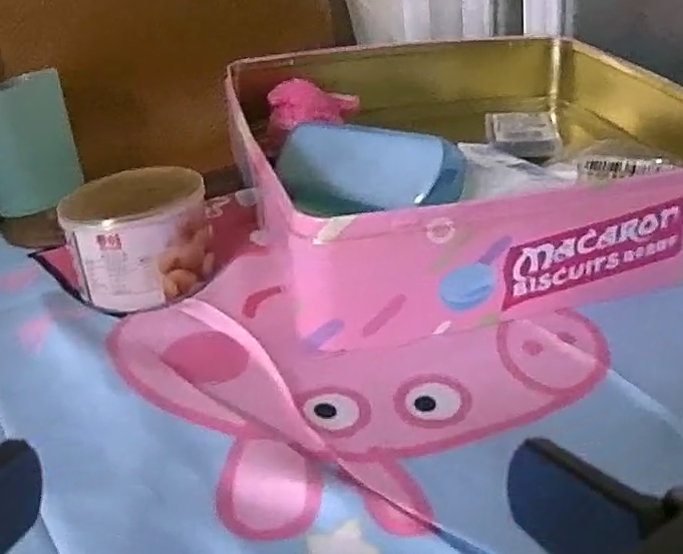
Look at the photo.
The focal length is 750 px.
The distance from the camera to the point at x=501, y=347 is 35.5 cm.
The point at x=45, y=245 lies at a distance from the point at x=498, y=339 of about 31.6 cm.
In camera coordinates, the point at x=45, y=245 has a depth of 49.2 cm.
The 3D distance between the point at x=501, y=347 and the point at x=132, y=391 comes to 17.6 cm.
The point at x=545, y=102 has a depth from the camera of 65.3 cm.
The point at x=131, y=65 appears at a camera distance of 61.1 cm.
The distance between the lens and the point at x=498, y=339 is 36.2 cm.
The point at x=346, y=404 is at a depth of 32.5 cm.
